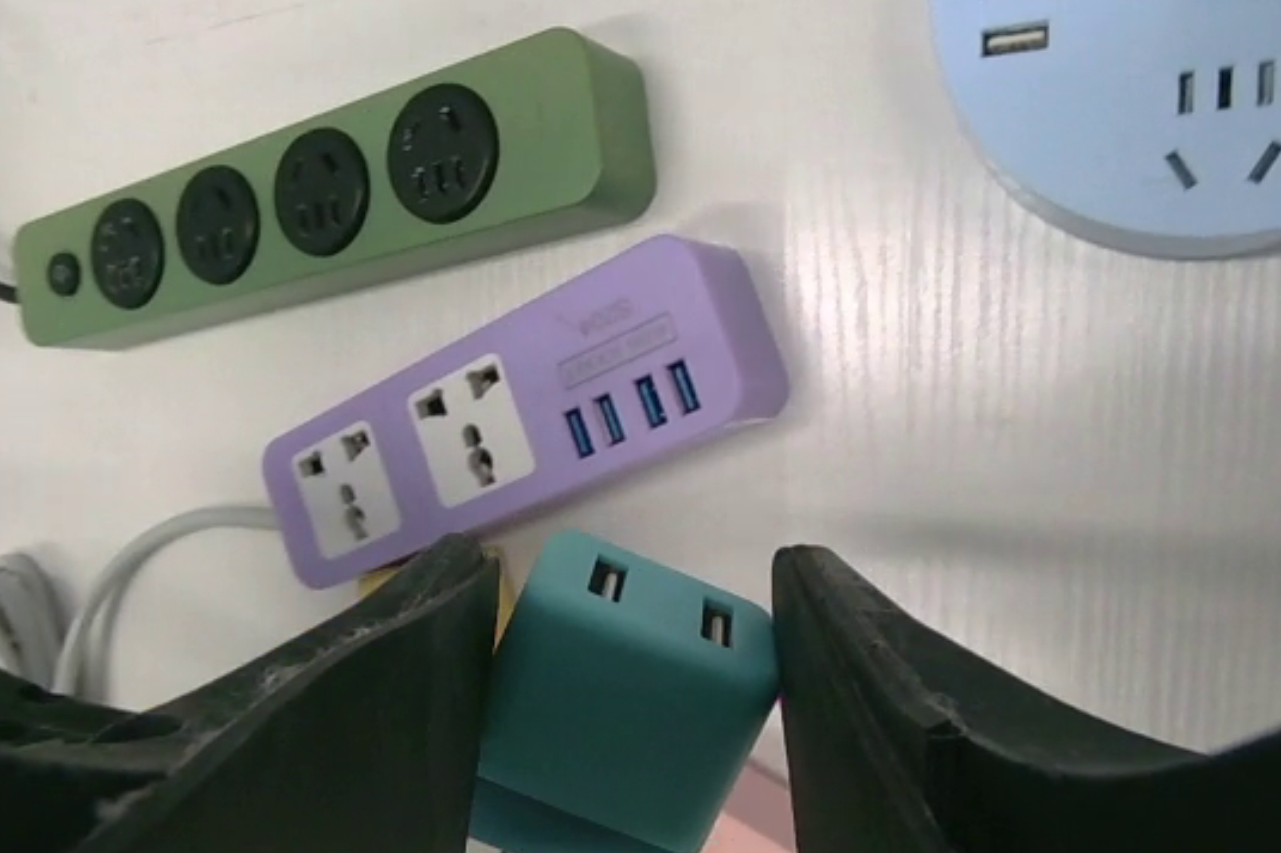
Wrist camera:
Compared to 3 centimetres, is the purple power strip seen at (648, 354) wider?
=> Yes
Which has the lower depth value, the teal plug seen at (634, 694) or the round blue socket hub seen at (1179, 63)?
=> teal plug
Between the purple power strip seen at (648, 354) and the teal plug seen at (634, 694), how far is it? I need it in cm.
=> 11.1
